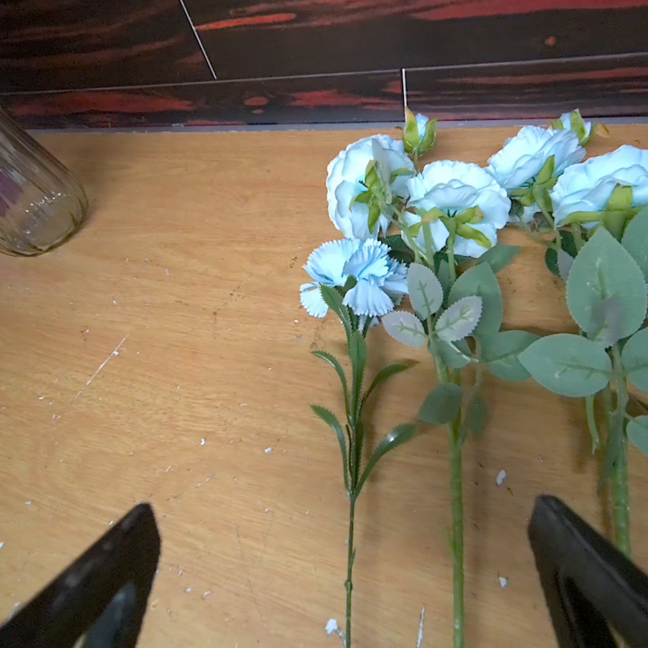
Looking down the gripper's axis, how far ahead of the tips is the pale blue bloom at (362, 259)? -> 170 mm.
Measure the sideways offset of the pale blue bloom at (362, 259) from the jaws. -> Right by 15 mm.
